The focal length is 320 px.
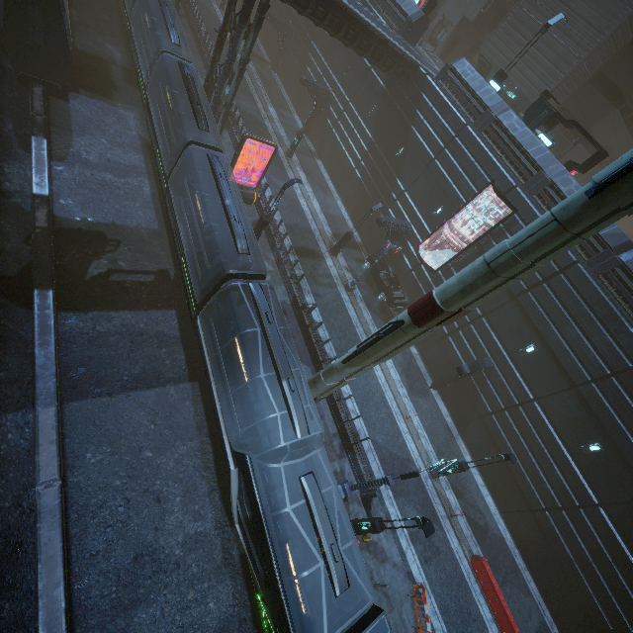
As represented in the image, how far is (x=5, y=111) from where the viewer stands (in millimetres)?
17266

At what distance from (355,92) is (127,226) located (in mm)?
24756

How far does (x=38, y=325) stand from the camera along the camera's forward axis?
510 inches

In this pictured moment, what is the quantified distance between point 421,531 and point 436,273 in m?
16.9

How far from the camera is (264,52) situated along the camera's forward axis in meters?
41.6

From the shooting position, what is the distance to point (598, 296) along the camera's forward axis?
17.0m

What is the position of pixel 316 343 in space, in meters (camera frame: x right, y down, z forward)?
(0.03, 1.65, 19.16)

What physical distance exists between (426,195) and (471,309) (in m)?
17.1

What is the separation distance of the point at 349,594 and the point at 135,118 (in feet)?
102

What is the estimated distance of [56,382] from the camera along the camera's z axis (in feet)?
40.5

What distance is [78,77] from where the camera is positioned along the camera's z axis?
22438 millimetres

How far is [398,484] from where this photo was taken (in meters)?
18.1

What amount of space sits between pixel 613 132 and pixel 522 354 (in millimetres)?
25696

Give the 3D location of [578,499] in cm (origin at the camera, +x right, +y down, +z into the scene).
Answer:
(1499, 1052, 1814)

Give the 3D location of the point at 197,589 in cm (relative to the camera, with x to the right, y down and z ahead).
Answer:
(-452, 1038, 1202)

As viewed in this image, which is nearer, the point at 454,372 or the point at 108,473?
the point at 108,473

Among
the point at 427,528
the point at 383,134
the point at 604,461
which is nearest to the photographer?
the point at 427,528

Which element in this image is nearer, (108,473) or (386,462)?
(108,473)

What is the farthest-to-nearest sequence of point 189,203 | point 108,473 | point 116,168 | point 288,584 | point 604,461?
point 116,168 → point 604,461 → point 189,203 → point 108,473 → point 288,584

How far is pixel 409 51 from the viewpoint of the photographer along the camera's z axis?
79.1 ft

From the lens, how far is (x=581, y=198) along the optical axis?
7.11 m

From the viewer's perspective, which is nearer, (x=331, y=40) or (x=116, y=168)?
(x=116, y=168)

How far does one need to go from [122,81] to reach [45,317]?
72.6ft
